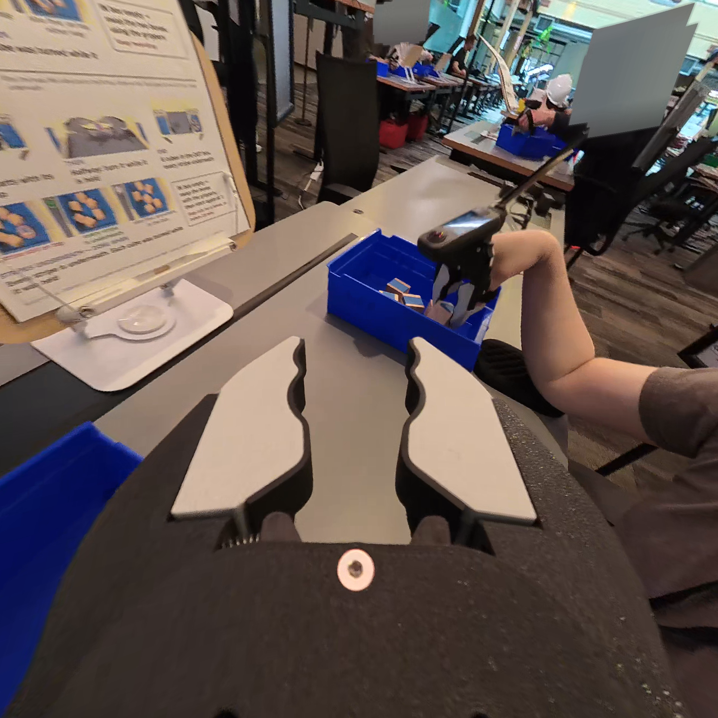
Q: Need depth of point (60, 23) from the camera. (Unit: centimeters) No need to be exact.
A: Roughly 24 centimeters.
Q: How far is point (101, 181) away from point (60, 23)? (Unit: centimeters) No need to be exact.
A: Roughly 11 centimeters.
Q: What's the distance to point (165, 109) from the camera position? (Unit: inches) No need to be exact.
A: Roughly 13 inches.
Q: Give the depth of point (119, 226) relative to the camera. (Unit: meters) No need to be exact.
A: Roughly 0.31 meters.
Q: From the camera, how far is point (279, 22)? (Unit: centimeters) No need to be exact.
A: Roughly 74 centimeters.
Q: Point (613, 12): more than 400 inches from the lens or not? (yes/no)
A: No.
